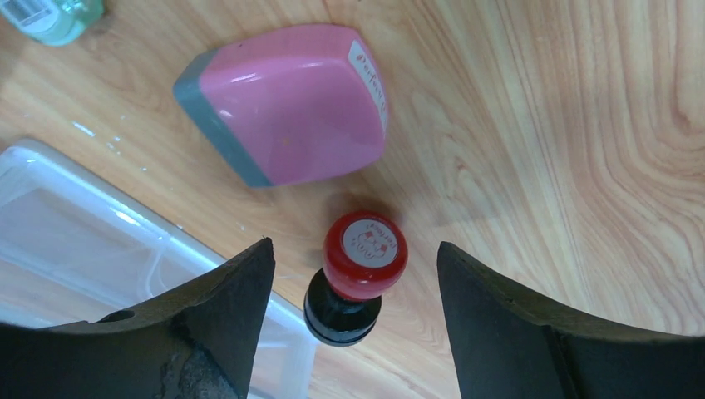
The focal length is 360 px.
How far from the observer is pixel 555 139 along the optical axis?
11.4 cm

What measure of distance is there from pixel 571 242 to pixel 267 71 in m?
0.141

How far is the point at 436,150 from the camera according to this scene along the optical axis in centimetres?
12.6

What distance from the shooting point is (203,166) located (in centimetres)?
15.4

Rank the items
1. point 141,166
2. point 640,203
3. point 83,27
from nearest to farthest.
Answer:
point 83,27 < point 640,203 < point 141,166

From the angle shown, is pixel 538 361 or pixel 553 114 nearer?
pixel 538 361

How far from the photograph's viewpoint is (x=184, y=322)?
0.069 meters

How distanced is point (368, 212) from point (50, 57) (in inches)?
4.99

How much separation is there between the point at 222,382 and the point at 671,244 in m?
0.173

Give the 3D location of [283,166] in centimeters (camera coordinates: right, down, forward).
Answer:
(-2.4, -1.1, 11.2)

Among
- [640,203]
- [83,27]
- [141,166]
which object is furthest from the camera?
[141,166]

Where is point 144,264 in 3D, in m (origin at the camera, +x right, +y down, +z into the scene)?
(-0.119, 0.034, 0.198)

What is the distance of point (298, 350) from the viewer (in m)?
0.268

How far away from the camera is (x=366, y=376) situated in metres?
0.414

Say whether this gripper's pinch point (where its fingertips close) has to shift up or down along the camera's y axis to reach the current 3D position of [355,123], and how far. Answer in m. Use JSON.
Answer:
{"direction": "up", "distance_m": 0.039}

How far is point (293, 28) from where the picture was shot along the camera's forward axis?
9.5 cm

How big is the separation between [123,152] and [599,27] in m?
0.177

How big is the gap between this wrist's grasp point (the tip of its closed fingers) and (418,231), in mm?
34

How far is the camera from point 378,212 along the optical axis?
6.28 inches

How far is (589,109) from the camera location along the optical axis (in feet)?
0.340

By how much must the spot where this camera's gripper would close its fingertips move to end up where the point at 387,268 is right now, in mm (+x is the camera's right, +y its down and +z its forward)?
(13, 9, -6)

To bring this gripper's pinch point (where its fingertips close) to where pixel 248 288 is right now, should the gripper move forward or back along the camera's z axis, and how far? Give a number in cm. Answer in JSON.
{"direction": "back", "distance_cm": 3.9}

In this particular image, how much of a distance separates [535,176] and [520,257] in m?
0.057

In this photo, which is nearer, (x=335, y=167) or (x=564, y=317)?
(x=564, y=317)

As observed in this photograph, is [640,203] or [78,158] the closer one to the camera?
[640,203]

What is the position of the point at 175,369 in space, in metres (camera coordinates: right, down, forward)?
(-0.034, 0.031, 0.066)

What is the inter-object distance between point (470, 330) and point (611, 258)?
0.097 m
